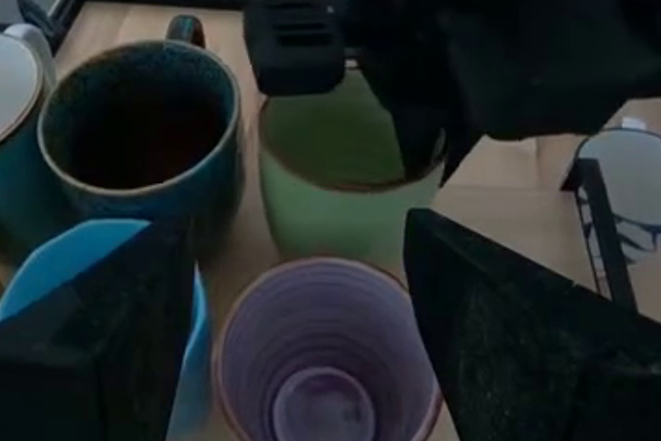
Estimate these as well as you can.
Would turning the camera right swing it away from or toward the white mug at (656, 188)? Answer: toward
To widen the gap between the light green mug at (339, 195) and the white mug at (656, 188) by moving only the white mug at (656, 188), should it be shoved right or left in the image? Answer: right
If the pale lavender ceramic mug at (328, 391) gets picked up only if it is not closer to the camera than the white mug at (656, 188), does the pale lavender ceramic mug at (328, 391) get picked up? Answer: no
